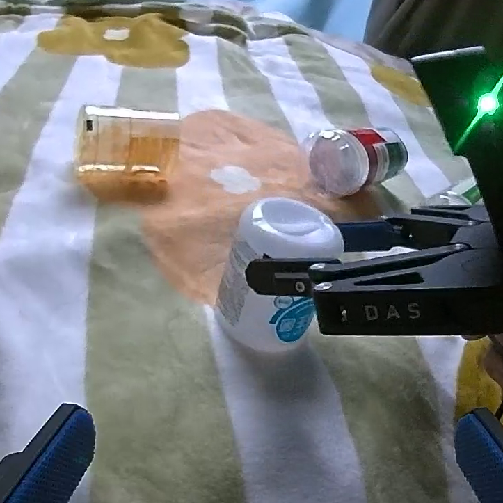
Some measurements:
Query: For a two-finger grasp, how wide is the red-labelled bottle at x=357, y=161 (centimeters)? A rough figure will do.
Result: 6 centimeters
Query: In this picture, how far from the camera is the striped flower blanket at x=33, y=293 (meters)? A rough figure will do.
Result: 0.22 meters
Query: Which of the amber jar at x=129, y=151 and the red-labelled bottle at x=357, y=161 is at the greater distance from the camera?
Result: the red-labelled bottle
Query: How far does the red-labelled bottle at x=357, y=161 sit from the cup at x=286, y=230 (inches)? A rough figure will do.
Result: 7 inches
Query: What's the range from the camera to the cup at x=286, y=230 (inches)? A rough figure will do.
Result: 9 inches
